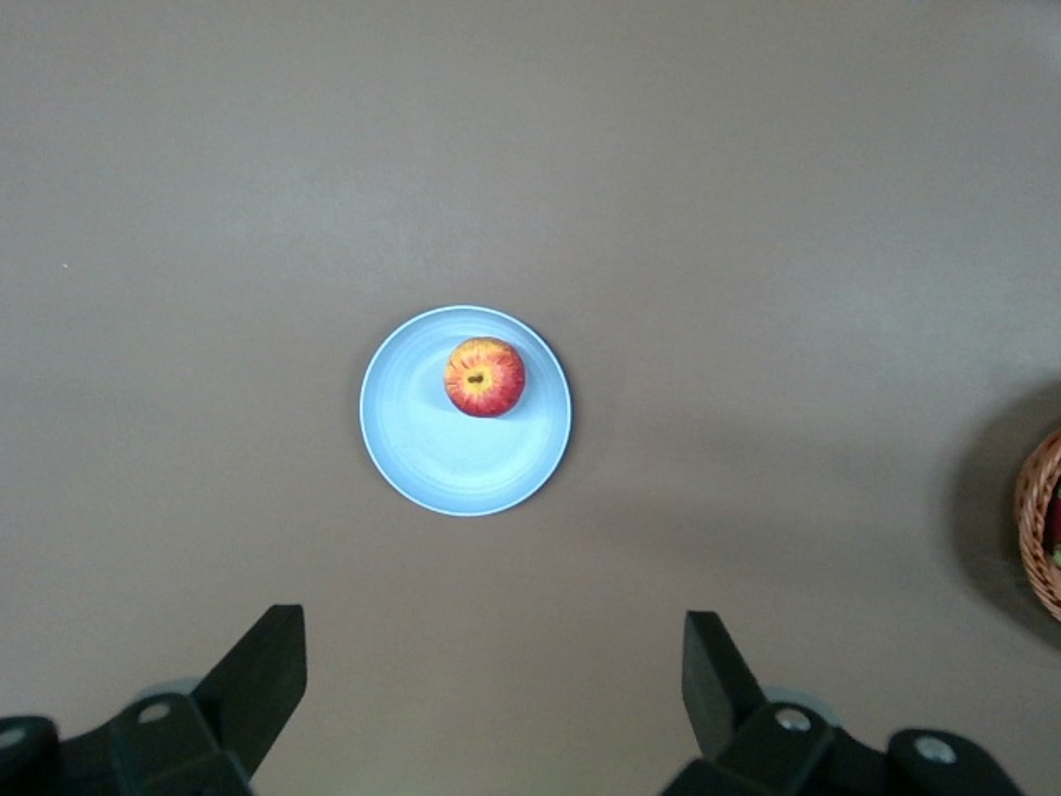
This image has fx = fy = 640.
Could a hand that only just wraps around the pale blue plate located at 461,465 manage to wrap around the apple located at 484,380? Yes.
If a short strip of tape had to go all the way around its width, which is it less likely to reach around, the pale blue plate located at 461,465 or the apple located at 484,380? The pale blue plate.
